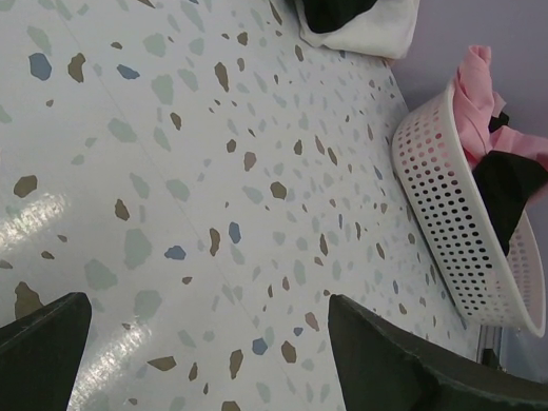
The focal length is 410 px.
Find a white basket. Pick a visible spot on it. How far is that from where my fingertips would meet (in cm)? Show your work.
Where the fingertips would meet: pixel (207, 302), depth ≈ 14.8 cm
White basket: pixel (495, 289), depth ≈ 50.9 cm
Ahead = object depth - fingertip depth = 50.9 - 14.8 = 36.1 cm
Right of the fingertips ≈ 34.1 cm
Down from the fingertips ≈ 4.5 cm
Total distance = √(ahead² + right² + down²) = √(36.1² + 34.1² + 4.5²) = 49.9 cm
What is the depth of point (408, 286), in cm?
48.6
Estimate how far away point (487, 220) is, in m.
0.471
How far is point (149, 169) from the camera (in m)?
0.253
